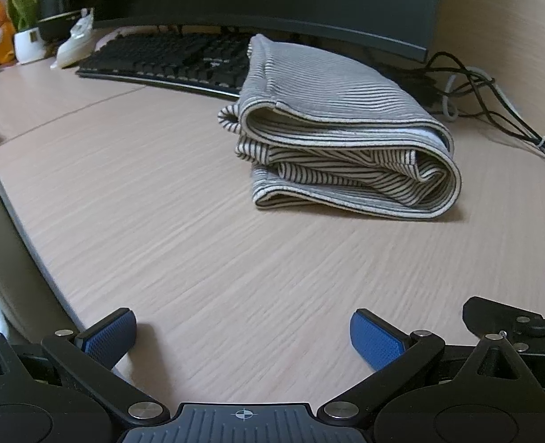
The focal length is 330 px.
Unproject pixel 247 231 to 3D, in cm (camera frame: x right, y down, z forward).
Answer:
(-1.5, 0.6, 20.2)

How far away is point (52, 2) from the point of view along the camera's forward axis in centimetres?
68.9

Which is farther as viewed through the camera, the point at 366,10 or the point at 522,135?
the point at 522,135

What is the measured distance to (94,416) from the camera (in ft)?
0.17

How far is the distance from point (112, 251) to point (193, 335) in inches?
3.11

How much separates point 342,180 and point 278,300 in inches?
4.17

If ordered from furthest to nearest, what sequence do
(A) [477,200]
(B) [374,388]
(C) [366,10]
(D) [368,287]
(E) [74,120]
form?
(E) [74,120] > (C) [366,10] > (A) [477,200] > (D) [368,287] > (B) [374,388]

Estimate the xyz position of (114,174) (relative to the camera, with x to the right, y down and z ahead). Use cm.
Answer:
(-12.8, -3.9, 24.7)

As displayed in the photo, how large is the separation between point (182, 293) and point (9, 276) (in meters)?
0.41

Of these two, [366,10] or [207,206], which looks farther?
[366,10]

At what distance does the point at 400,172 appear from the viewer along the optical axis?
0.21m

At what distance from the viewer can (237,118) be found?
8.44 inches

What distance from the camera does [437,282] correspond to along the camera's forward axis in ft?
0.58

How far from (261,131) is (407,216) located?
11.4cm

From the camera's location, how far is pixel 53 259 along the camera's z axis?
17.2cm

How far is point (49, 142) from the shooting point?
0.30 m

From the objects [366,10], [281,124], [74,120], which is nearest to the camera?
[281,124]

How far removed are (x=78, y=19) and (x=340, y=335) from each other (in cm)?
108.5

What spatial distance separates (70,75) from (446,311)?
2.418 ft

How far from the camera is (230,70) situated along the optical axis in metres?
0.40

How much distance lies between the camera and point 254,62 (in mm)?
240

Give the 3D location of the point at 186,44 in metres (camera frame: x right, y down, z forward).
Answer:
(-0.131, -0.285, 0.465)
